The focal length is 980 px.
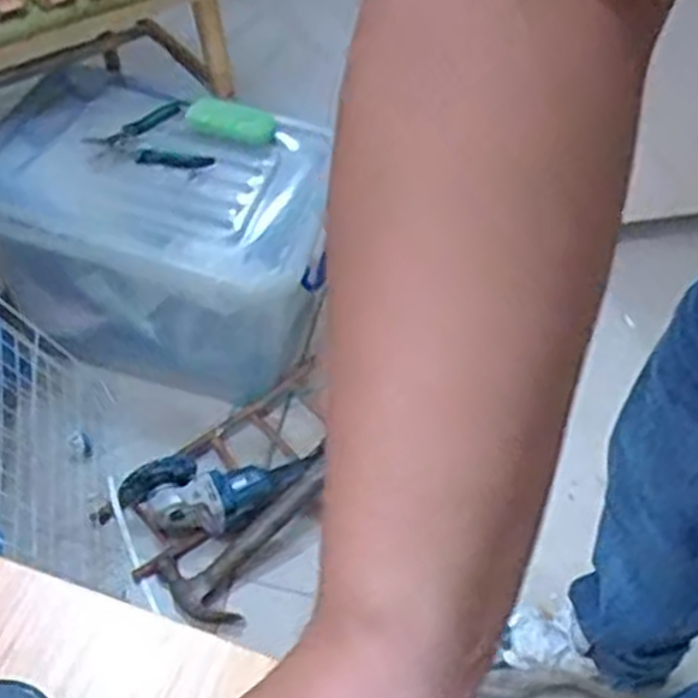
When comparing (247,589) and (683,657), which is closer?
(683,657)

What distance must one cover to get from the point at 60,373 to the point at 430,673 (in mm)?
1175

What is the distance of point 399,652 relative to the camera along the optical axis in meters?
0.262

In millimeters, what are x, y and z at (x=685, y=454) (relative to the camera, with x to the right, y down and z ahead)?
(257, 82, 757)

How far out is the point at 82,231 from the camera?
125.2cm

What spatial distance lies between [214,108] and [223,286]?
309mm

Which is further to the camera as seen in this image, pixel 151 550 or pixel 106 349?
pixel 106 349

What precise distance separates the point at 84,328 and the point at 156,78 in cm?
58.2

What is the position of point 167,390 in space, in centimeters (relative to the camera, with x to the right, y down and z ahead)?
(-27.3, 6.3, 145.1)

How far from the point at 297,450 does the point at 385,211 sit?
1115 mm

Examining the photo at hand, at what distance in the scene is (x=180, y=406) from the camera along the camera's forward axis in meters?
1.463

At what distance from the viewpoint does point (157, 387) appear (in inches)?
57.27

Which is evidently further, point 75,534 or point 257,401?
point 257,401

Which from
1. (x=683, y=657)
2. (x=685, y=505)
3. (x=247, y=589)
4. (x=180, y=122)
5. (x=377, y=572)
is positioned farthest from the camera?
(x=180, y=122)

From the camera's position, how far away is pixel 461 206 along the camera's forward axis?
0.299 metres

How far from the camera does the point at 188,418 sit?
4.821 ft

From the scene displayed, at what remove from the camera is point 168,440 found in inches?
57.10

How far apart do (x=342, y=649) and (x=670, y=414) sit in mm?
542

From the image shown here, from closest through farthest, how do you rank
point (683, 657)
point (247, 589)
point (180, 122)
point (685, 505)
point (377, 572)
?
point (377, 572) < point (685, 505) < point (683, 657) < point (247, 589) < point (180, 122)

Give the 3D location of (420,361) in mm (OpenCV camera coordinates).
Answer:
(21, 4, 296)

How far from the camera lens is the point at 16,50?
136.7cm

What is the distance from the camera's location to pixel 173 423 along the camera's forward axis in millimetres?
1455

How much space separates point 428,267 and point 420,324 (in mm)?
17
